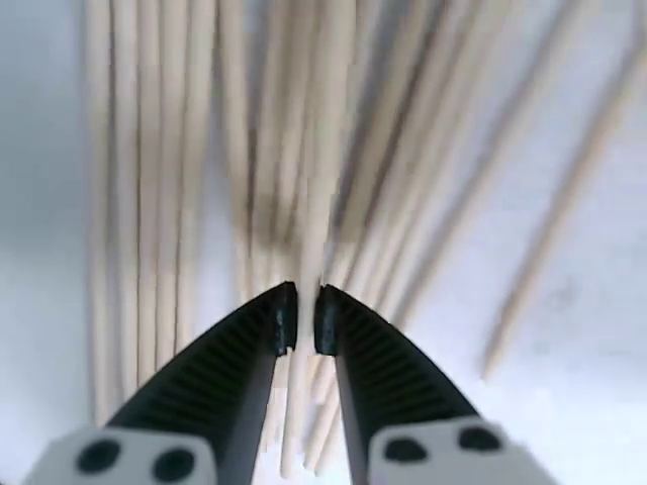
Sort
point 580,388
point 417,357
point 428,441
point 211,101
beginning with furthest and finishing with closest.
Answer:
point 580,388
point 211,101
point 417,357
point 428,441

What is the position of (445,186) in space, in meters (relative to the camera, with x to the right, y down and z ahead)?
(0.036, -0.014, 0.131)

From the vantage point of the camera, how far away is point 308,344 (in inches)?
5.63

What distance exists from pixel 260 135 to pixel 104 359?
100 mm

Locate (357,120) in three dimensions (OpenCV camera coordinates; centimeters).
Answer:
(1.1, -3.1, 12.4)

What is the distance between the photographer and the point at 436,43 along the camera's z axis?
11.5cm

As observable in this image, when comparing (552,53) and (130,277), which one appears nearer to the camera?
(552,53)

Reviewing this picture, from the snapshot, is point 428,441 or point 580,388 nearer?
point 428,441

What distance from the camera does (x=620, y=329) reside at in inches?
6.01

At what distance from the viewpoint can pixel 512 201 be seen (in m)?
0.13

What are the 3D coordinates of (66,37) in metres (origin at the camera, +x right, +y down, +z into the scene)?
(-0.064, -0.050, 0.117)

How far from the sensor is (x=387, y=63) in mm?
119

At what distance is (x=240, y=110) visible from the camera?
0.403 feet

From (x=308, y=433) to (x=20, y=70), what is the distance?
148 mm

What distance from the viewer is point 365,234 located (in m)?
0.14

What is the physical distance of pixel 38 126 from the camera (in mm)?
127

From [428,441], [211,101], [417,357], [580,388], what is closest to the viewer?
[428,441]

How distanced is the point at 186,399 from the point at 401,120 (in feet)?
0.28

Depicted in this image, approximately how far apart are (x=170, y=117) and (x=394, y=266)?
3.07 inches

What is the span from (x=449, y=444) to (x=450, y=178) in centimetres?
7.6

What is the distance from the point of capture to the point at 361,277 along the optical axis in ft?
0.47

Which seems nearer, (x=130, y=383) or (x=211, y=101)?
(x=211, y=101)
